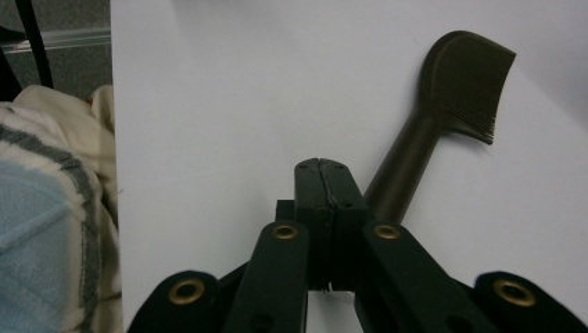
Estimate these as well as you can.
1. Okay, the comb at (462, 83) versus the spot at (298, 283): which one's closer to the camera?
the spot at (298, 283)
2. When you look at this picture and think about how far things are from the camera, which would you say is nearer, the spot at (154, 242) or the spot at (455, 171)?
the spot at (154, 242)
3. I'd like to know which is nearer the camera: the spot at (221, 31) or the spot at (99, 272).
the spot at (99, 272)
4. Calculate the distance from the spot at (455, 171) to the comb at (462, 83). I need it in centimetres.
6.5 cm
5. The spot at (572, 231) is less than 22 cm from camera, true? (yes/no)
yes
